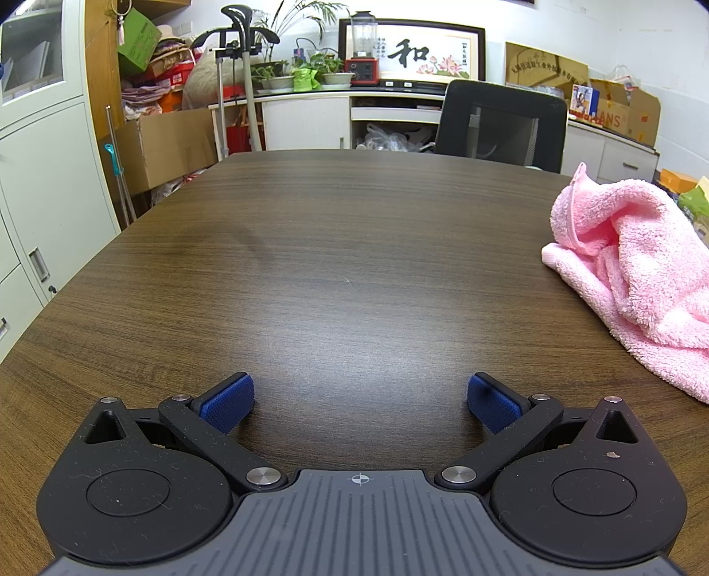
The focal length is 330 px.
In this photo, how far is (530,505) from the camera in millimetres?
49

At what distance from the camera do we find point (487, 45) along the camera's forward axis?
1.45 metres

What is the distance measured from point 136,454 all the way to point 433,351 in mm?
151

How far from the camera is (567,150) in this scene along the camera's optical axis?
4.206 feet

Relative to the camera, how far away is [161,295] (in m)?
0.22

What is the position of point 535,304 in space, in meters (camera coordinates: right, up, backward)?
(0.121, -0.003, -0.208)

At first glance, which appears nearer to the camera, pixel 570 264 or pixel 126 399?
pixel 126 399

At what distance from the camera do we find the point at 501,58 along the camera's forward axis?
148.2 cm

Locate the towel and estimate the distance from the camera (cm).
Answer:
(638, 270), 15.3 cm

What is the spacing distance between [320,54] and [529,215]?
60.66 inches

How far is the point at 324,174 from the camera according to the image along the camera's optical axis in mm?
417

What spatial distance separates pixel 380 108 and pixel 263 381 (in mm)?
1490

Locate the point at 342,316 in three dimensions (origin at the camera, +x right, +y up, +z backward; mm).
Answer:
(-12, -9, -200)

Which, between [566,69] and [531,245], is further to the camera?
[566,69]

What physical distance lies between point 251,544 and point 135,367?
0.17 m

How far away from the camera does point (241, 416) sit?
128 mm

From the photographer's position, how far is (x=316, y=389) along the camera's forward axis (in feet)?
0.52

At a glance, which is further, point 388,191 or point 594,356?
point 388,191
